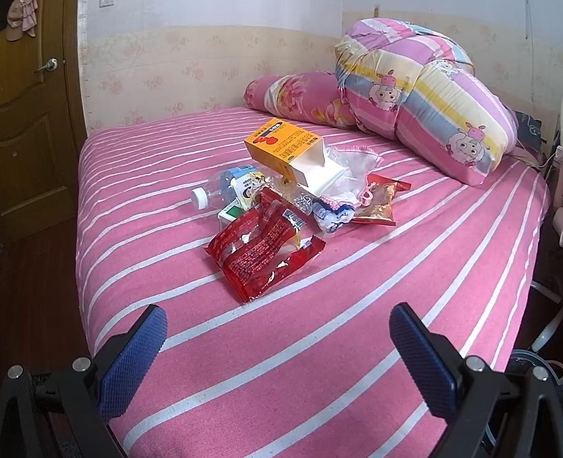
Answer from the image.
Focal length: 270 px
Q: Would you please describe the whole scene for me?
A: A bed with pink and white striped bedding holds a small pile of packaging, including shiny red wrappers, a yellow-orange box and a plastic bottle with a white cap. Colourful pillows or folded bedding sit at the far end, and a brown door stands at the left. Two dark gripper fingers reach in from the bottom corners.
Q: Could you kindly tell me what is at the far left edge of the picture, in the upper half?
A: A brown door with a handle
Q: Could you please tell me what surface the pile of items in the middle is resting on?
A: The items are resting on a bed covered with a pink and white striped sheet.
Q: From the viewpoint of this shot, is the pillow near (289, 94) under 30 inches away?
A: No.
